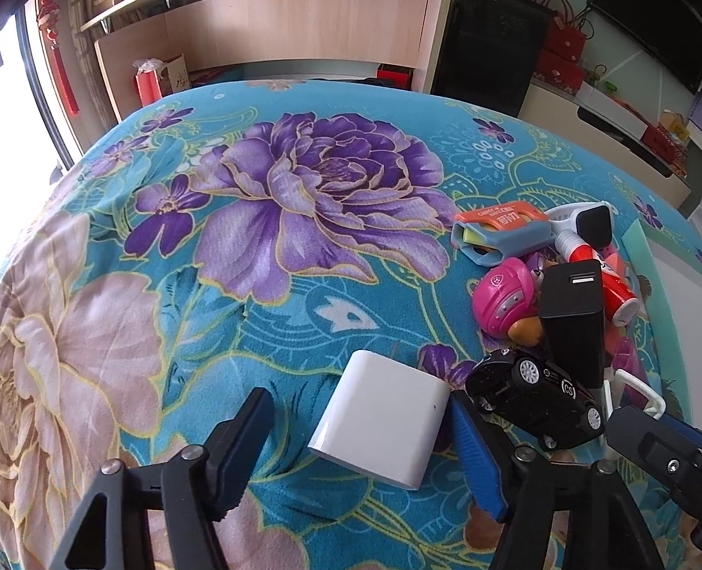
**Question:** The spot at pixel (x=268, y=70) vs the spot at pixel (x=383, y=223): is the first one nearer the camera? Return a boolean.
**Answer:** false

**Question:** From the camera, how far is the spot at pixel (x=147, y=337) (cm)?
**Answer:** approx. 12.7cm

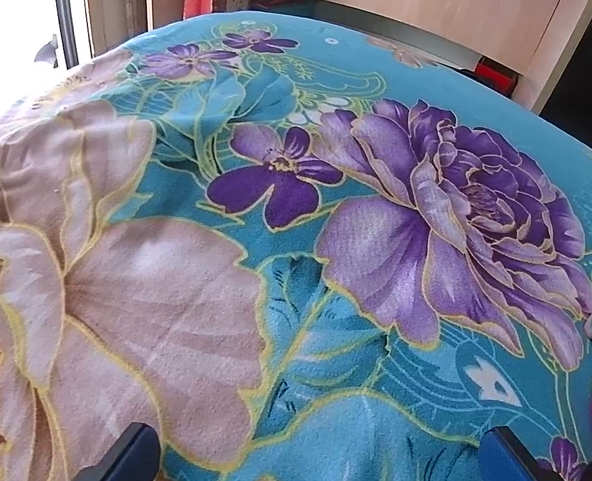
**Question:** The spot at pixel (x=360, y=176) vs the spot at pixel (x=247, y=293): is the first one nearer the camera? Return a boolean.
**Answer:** false

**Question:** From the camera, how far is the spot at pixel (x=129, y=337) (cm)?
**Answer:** approx. 12.9cm

